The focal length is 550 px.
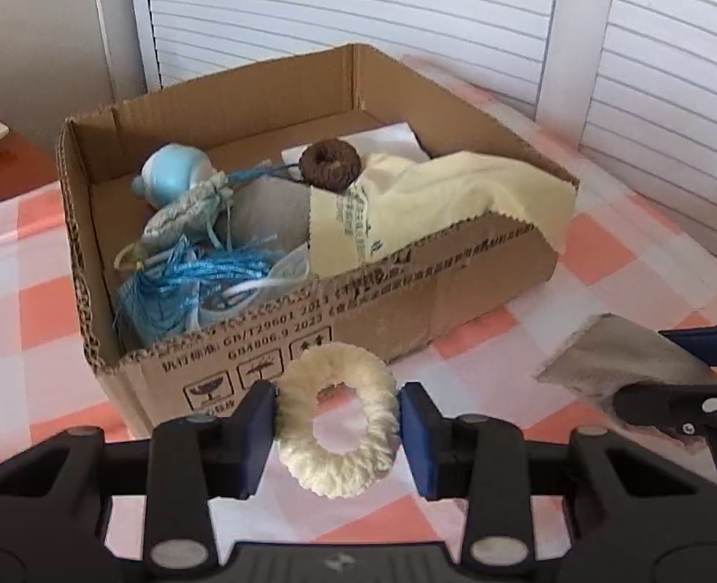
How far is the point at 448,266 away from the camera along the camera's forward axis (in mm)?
249

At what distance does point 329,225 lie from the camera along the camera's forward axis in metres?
0.307

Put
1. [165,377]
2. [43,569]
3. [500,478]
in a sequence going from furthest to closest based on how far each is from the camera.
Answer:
[165,377] > [500,478] > [43,569]

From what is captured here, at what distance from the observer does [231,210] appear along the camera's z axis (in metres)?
0.320

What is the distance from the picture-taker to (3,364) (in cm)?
27.1

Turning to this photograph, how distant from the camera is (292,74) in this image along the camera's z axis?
0.409 m

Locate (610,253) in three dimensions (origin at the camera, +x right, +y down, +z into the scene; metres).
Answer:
(0.172, -0.024, 0.344)

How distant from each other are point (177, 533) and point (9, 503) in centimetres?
2.6

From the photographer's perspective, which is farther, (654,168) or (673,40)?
(654,168)

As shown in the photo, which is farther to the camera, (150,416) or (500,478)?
(150,416)

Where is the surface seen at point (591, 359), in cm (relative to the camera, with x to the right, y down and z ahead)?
(9.4, 2.8, 20.7)

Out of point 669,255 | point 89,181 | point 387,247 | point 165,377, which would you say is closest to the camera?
point 165,377

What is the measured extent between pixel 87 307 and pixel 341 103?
0.313 metres

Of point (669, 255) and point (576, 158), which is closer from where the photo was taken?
point (669, 255)

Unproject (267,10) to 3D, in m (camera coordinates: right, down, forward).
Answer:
(-0.122, -0.382, 0.667)

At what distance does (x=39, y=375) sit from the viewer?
26.8cm

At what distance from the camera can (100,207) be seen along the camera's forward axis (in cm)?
35.4

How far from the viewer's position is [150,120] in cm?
37.0

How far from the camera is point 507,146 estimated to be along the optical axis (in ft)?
1.014

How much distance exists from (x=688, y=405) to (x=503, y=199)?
122 mm

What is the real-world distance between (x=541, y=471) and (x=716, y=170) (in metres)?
0.442

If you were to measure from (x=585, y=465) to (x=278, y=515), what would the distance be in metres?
0.176

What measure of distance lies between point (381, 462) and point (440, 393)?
0.142 m
